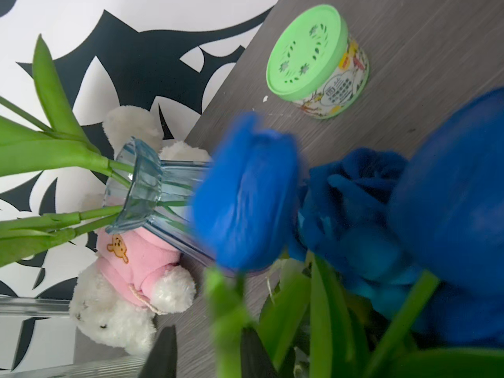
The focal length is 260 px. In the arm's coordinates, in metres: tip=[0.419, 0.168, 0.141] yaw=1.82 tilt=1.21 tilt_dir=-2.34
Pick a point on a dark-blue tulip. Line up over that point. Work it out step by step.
Dark-blue tulip: at (498, 191)
Going straight down, the gripper lands at: (385, 336)
Gap right in the image ≈ 0.081 m
Gap up in the image ≈ 0.028 m
Image right, in the arm's axes = (cos(yaw), sin(yaw)) = (cos(1.82), sin(1.82)) = (-0.247, 0.969)
Image up, in the arm's axes = (-sin(yaw), cos(yaw)) = (-0.969, -0.247)
Move = gap right * image right + gap up * image up = 0.081 * (-0.247, 0.969) + 0.028 * (-0.969, -0.247) = (-0.047, 0.072) m
Target = tip + move = (0.419, 0.168) + (-0.047, 0.072) = (0.372, 0.240) m
Distance to move = sqrt((-0.047)^2 + 0.072^2) = 0.086 m
Already lined up (within 0.02 m)? 0.086 >= 0.02, so no
